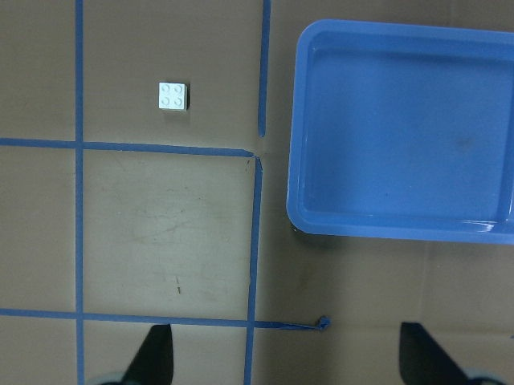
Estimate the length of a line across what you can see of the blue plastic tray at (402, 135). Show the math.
Physical size ≈ 26.3 cm
Opposite edges: (399, 237), (411, 25)
Size in the image = √((411 − 399)² + (237 − 25)²) = 212 px
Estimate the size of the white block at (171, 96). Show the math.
Physical size ≈ 3.5 cm
Opposite edges: (159, 96), (186, 96)
Size in the image = 186 − 159 = 27 px
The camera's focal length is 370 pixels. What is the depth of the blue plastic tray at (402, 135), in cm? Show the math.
Distance from the camera = focal length × physical size ÷ size in the image = 370 × 26.3 ÷ 212 = 45.9 cm
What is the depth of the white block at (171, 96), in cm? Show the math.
Distance from the camera = focal length × physical size ÷ size in the image = 370 × 3.5 ÷ 27 = 48.0 cm
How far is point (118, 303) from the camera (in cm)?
52.3
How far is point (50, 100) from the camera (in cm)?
49.0
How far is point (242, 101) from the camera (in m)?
0.493
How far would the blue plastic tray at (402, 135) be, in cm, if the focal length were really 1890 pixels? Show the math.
Distance from the camera = focal length × physical size ÷ size in the image = 1890 × 26.3 ÷ 212 = 234.5 cm
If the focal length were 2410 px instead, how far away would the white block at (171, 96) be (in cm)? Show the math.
Distance from the camera = focal length × physical size ÷ size in the image = 2410 × 3.5 ÷ 27 = 312.4 cm
